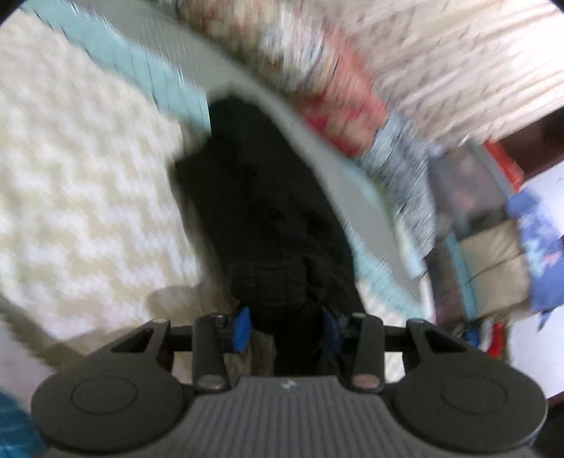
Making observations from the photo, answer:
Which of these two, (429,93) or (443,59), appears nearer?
(443,59)

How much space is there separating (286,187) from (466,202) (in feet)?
3.81

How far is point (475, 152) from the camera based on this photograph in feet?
3.47

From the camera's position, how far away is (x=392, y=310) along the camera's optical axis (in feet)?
1.66

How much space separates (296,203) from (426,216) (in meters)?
0.78

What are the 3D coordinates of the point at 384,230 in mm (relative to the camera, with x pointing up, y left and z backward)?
(27, -255, -660)

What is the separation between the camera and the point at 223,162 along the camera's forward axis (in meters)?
0.20

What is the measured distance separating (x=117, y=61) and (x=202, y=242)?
25.4 cm

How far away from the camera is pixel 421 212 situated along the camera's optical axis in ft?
2.64

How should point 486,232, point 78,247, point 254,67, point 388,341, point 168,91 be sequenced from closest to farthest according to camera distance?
point 388,341 < point 78,247 < point 168,91 < point 254,67 < point 486,232

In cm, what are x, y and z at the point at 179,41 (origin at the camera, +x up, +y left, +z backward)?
(33.2, 18.1, -31.2)

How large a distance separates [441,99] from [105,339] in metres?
1.52

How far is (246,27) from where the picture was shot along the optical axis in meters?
0.38

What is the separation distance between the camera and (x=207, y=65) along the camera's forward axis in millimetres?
347

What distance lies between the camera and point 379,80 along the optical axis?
1048 millimetres

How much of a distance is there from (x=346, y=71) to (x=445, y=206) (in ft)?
2.67

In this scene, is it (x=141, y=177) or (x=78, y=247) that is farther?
(x=141, y=177)

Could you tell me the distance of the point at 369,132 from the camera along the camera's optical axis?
612mm

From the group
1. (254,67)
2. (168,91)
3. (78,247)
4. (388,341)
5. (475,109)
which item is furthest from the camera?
(475,109)

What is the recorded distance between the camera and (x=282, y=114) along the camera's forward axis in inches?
19.03

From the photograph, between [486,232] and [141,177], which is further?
[486,232]

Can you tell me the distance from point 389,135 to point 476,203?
660 millimetres

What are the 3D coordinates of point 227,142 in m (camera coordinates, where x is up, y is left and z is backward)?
(0.082, 0.051, -0.204)
